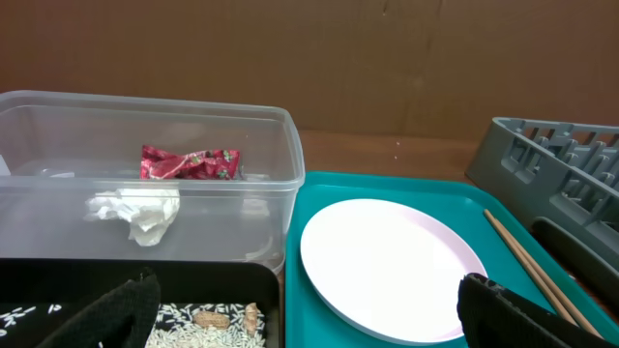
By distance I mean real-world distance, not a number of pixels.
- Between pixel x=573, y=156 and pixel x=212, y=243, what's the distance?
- Roughly 583 mm
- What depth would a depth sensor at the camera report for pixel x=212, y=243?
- Roughly 277 mm
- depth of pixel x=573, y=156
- Roughly 516 mm
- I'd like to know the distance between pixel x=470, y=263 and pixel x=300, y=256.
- Roughly 177 mm
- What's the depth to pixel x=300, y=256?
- Roughly 323 mm
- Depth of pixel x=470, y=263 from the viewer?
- Roughly 325 mm
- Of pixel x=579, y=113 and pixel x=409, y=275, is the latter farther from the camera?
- No
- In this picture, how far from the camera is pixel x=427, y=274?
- Roughly 321 mm
